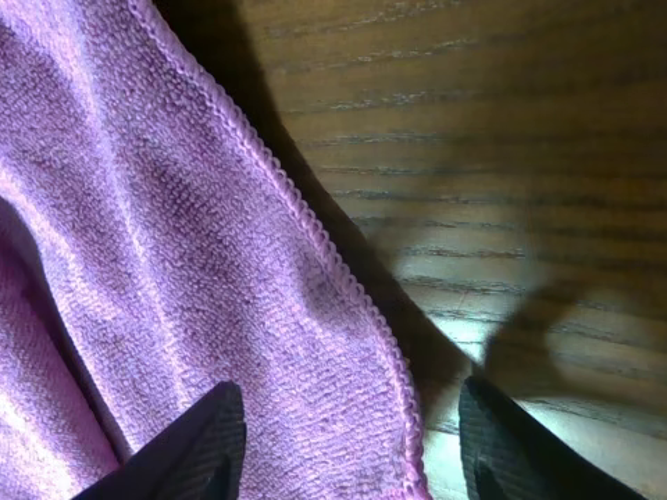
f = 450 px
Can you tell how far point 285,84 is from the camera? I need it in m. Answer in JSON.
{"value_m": 0.09}
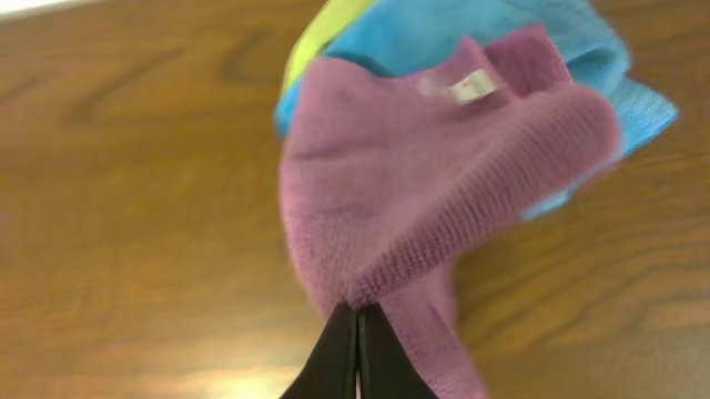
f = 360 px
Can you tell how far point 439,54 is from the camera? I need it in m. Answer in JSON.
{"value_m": 0.24}
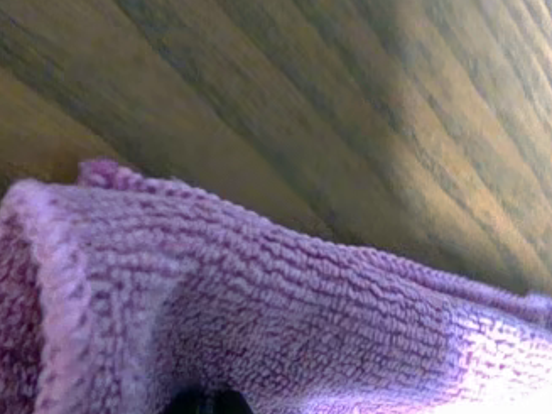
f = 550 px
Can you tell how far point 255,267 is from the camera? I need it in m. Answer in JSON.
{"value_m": 0.09}
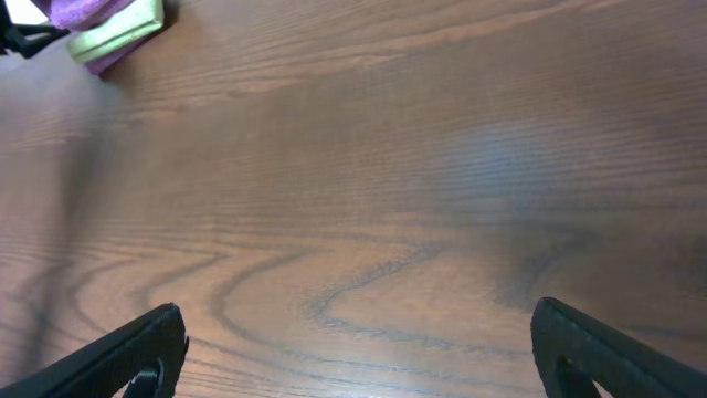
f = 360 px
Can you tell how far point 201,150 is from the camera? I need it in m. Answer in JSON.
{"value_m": 0.39}
